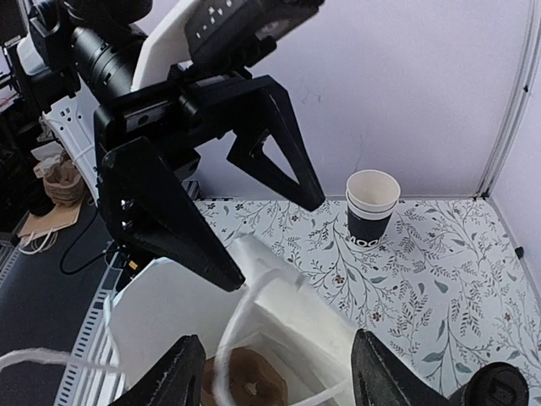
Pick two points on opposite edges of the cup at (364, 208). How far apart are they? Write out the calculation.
Real span: about 7.3 cm
Edge pixels: (348, 208), (394, 208)
Span in the image = 394 - 348 = 46 px
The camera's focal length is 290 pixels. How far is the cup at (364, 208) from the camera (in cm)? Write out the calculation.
Distance = focal length * real span / span in the image = 290 * 7.3 / 46 = 46.0 cm
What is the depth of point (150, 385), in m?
0.061
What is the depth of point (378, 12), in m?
0.393
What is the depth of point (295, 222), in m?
0.567
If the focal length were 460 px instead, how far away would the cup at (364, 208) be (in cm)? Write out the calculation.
Distance = focal length * real span / span in the image = 460 * 7.3 / 46 = 73.0 cm
